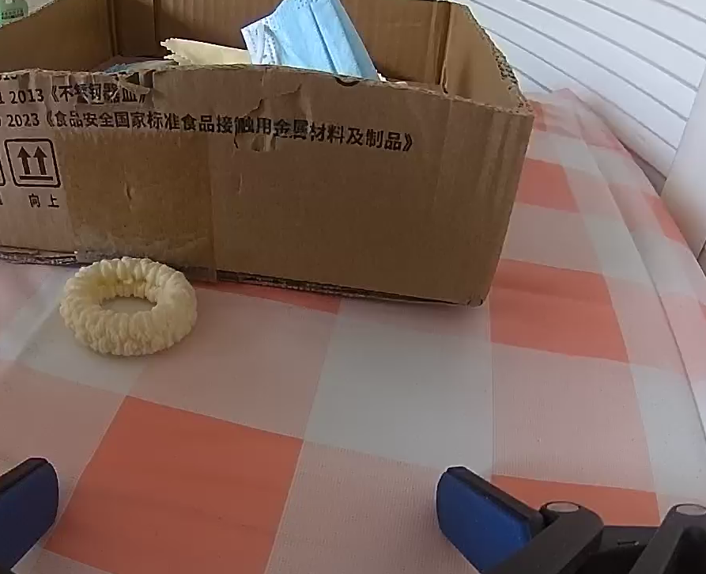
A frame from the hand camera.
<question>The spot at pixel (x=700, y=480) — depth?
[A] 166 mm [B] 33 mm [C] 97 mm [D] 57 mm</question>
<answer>A</answer>
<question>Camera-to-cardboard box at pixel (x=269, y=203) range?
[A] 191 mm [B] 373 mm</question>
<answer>A</answer>
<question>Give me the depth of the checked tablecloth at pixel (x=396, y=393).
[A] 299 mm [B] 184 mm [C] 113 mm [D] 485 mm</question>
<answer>B</answer>
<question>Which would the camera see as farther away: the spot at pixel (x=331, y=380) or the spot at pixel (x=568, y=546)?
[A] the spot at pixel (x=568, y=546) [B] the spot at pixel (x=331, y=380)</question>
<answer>B</answer>
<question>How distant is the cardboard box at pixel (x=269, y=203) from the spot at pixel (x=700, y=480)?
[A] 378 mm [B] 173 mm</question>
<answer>B</answer>
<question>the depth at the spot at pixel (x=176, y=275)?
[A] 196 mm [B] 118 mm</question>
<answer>A</answer>
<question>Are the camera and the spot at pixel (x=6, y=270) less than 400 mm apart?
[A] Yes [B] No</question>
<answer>A</answer>
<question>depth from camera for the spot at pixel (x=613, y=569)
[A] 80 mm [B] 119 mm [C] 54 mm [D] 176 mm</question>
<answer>A</answer>
